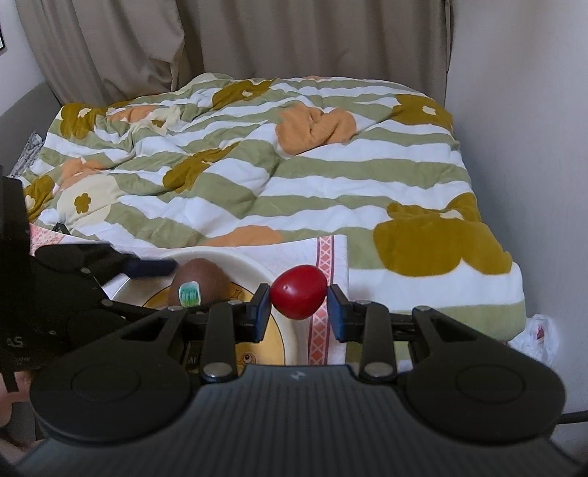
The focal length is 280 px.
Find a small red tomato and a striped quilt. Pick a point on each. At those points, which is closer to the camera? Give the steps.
Small red tomato: pixel (298, 292), depth: about 13.4 cm
Striped quilt: pixel (221, 159), depth: about 63.4 cm
Comparison: 13.4 < 63.4
Closer to the camera: small red tomato
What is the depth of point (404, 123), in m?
0.712
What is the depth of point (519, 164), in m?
0.516
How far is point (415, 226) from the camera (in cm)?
39.6
